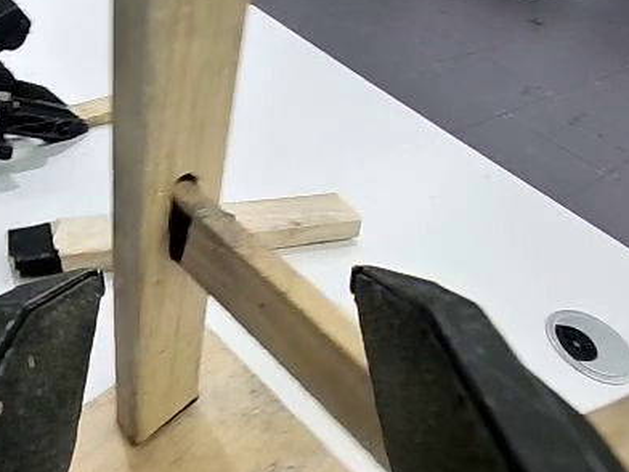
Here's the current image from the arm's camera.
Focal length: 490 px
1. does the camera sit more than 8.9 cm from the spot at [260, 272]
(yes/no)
yes
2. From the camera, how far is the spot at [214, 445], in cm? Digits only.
21.6
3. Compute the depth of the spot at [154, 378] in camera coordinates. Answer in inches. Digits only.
7.7
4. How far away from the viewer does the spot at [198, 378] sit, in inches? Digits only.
8.7
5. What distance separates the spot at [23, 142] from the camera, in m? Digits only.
0.363
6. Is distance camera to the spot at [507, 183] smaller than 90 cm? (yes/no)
yes
